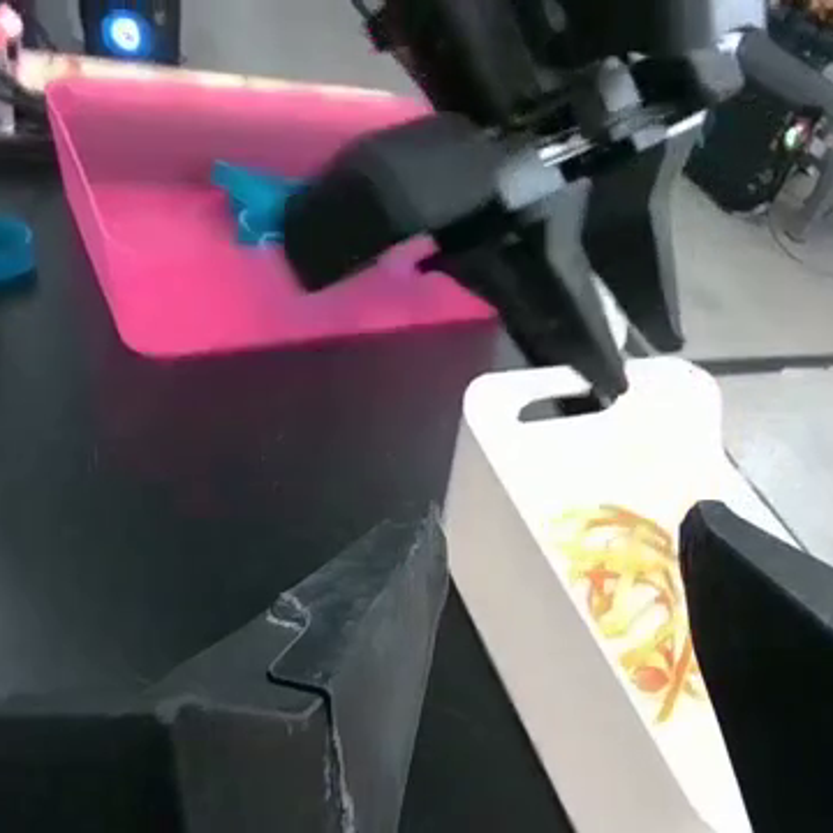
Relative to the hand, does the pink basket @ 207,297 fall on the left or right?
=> Left.
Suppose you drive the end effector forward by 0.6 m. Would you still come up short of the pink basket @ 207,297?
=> No.
